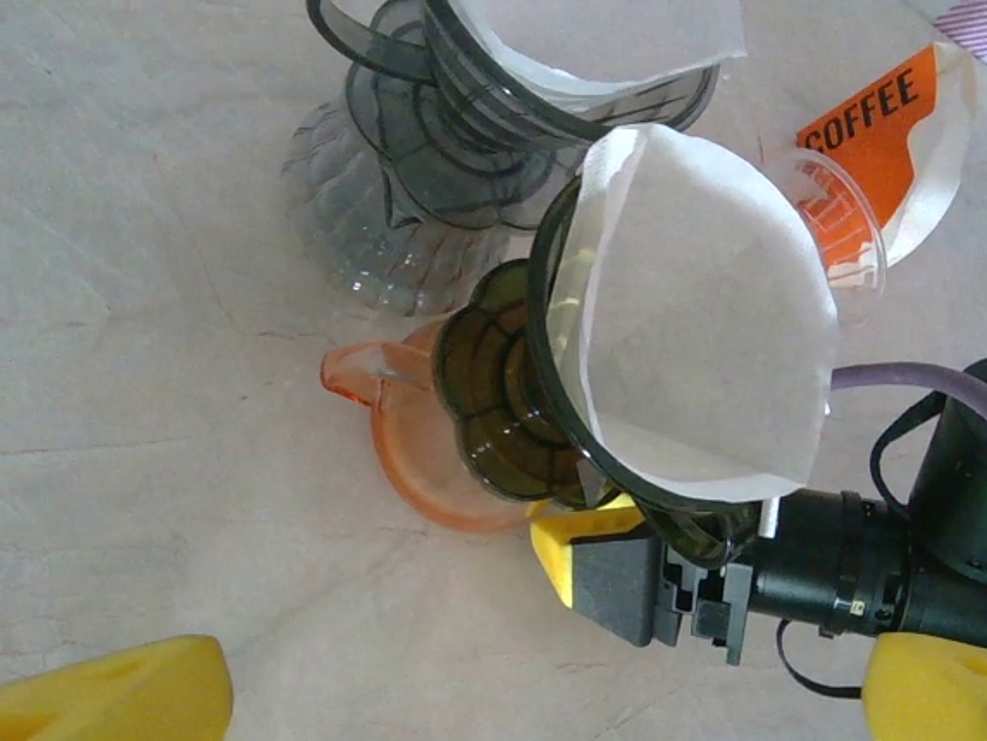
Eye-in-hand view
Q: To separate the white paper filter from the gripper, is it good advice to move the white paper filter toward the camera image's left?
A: No.
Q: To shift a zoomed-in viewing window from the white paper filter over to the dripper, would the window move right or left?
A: Left.
